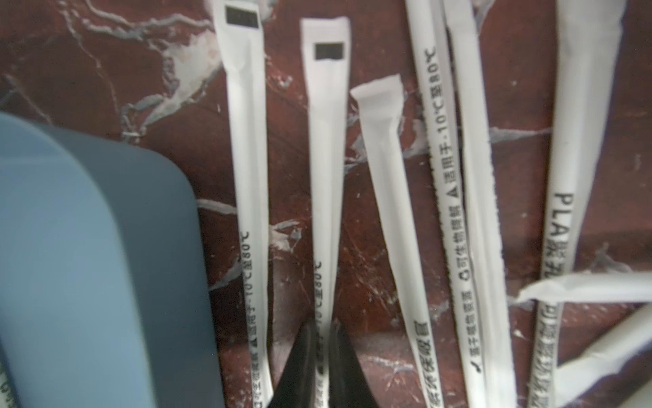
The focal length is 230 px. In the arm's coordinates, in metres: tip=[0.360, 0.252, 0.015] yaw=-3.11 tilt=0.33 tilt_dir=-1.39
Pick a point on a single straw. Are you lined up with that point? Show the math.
Single straw: pixel (324, 176)
Spot straight below the gripper: (322, 327)
Error right in the image ≈ 0.001 m
Error up in the image ≈ 0.059 m
Image right, in the arm's axes = (cos(yaw), sin(yaw)) = (cos(-3.11), sin(-3.11)) = (-1.000, -0.032)
Image up, in the arm's axes = (-sin(yaw), cos(yaw)) = (0.032, -1.000)
Move = error right × image right + error up × image up = 0.001 × (-1.000, -0.032) + 0.059 × (0.032, -1.000) = (0.001, -0.059) m
Goal = tip + move = (0.360, 0.252) + (0.001, -0.059) = (0.361, 0.193) m
Distance to move = √(0.001² + (-0.059)²) = 0.059 m
Lined up (within 0.02 m)? 0.059 ≥ 0.02, so no
